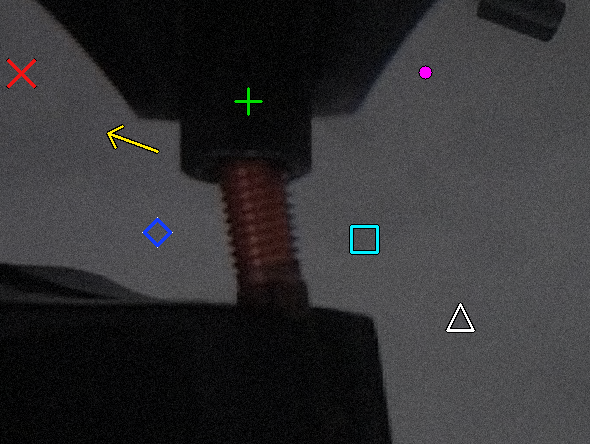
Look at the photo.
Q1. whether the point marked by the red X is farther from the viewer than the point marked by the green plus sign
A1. Yes

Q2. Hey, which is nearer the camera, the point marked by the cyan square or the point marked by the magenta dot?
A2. The point marked by the magenta dot

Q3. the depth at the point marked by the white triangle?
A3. 0.557 m

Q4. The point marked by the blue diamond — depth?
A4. 0.573 m

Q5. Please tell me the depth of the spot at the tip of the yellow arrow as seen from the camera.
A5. 0.517 m

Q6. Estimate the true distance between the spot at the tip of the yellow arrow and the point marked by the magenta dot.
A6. 0.196 m

